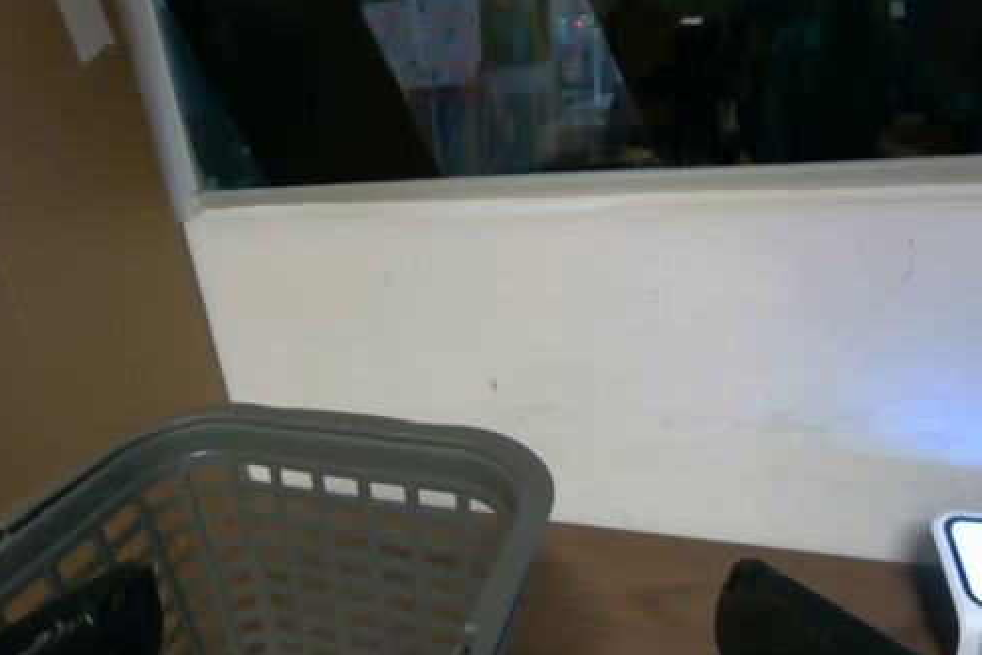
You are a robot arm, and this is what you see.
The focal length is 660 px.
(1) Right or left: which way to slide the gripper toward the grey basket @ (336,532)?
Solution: I'm going with left.
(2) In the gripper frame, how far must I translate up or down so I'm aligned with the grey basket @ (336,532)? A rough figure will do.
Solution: It's 23 cm down.
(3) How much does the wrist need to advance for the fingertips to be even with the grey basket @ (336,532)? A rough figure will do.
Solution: Around 28 cm to go.
